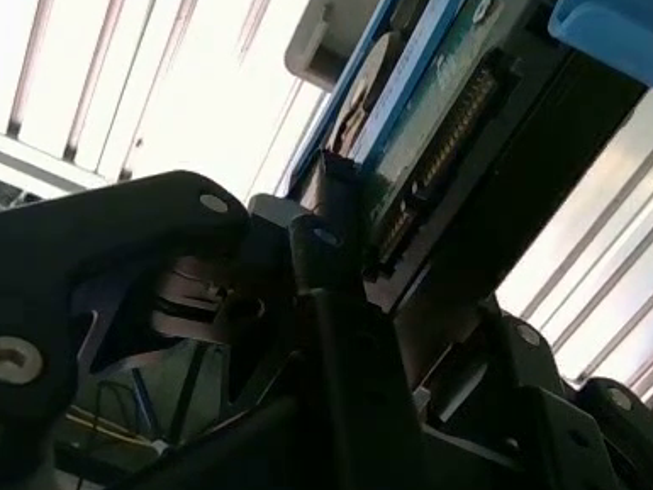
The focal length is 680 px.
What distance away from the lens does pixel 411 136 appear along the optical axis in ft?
0.441

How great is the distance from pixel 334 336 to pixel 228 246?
0.093ft

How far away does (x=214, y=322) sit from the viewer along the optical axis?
112 millimetres

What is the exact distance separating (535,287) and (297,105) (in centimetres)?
22.8

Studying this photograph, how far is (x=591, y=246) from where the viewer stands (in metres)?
0.494

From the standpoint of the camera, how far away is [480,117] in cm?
11.0

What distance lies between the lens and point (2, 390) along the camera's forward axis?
66 millimetres

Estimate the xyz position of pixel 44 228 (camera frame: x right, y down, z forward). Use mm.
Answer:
(-37, -2, 89)

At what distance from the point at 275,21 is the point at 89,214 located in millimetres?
357

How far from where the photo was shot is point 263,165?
0.475 m

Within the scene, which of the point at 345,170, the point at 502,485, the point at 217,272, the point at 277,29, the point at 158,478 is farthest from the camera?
the point at 277,29

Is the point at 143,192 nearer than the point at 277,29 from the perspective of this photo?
Yes

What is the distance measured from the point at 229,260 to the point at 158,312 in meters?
0.014

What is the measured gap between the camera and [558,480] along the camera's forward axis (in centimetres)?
8.2

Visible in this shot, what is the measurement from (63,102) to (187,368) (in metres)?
1.231

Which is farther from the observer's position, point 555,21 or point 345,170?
point 345,170

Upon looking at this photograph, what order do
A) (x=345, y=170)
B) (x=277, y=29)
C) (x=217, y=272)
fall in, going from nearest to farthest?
(x=217, y=272)
(x=345, y=170)
(x=277, y=29)

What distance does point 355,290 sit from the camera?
0.354ft

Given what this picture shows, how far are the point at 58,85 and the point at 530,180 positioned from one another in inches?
16.22

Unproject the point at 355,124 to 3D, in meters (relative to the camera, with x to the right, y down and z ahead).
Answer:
(0.008, -0.032, 0.181)

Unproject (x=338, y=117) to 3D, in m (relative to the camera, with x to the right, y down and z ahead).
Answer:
(0.004, -0.037, 0.198)

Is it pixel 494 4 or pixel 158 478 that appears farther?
pixel 494 4

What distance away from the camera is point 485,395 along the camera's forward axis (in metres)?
0.116
